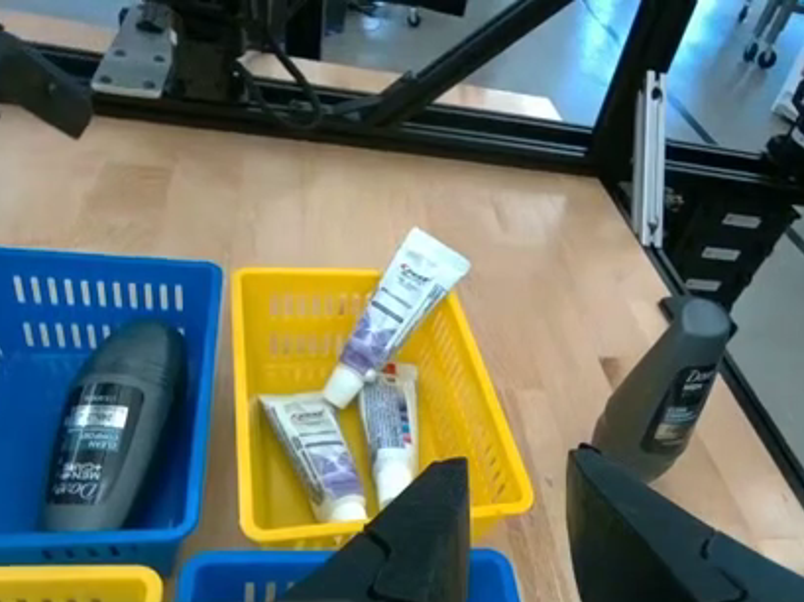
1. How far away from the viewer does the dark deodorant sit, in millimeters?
The depth is 258 millimeters.
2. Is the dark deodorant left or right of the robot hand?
I'd say left.
